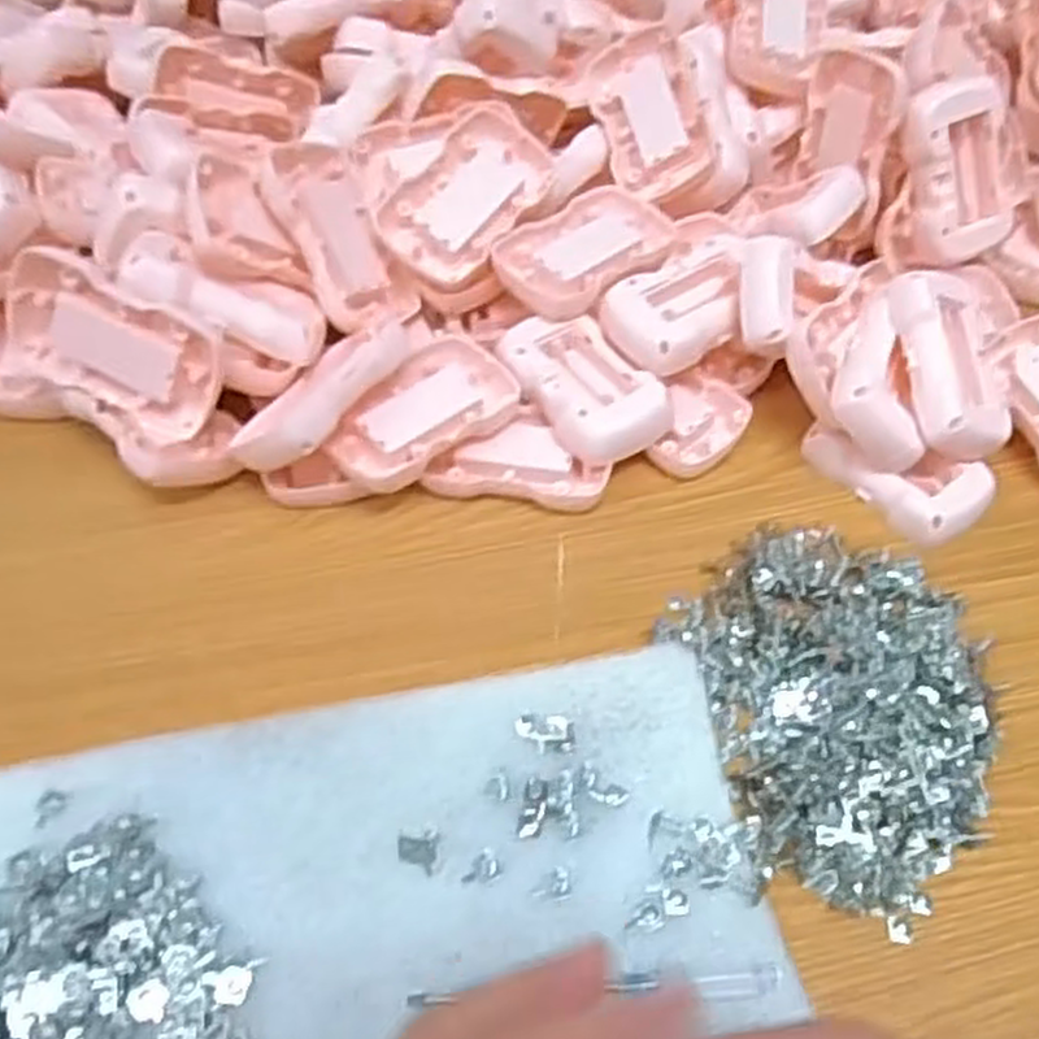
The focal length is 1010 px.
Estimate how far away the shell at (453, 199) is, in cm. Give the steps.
Edge pixels: (531, 133), (407, 269)
Physical size ≈ 9.1 cm
Size in the image = √((531 - 407)² + (269 - 133)²) = 184 px
Distance from the camera = focal length · physical size / size in the image = 1010 · 9.1 / 184 = 50.0 cm
